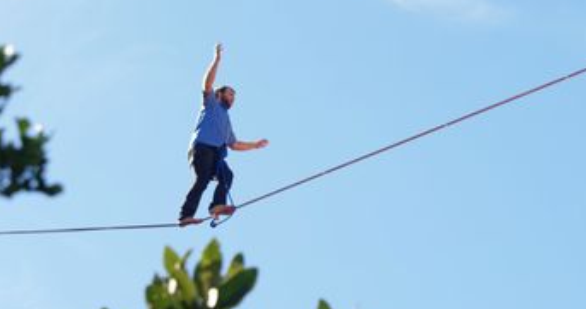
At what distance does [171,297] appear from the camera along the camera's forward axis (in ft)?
35.6

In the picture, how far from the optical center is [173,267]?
10.9 meters

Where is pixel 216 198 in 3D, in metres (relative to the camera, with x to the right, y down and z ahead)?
(-0.97, 0.56, 23.06)

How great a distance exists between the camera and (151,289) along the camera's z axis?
10881mm

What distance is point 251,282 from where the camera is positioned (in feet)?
35.6

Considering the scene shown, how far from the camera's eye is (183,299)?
10849 mm

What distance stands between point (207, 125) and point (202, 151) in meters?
0.36

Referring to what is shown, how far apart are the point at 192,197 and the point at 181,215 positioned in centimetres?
27

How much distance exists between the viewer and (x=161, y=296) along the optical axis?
426 inches

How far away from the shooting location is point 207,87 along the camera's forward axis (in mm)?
23421

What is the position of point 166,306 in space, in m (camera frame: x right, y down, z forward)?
(-0.75, 0.90, 10.84)

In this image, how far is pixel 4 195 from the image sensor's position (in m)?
10.3

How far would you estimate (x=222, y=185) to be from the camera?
2318cm

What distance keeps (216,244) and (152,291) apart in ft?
1.53

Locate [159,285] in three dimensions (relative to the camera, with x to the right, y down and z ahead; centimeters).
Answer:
(-79, 78, 1089)
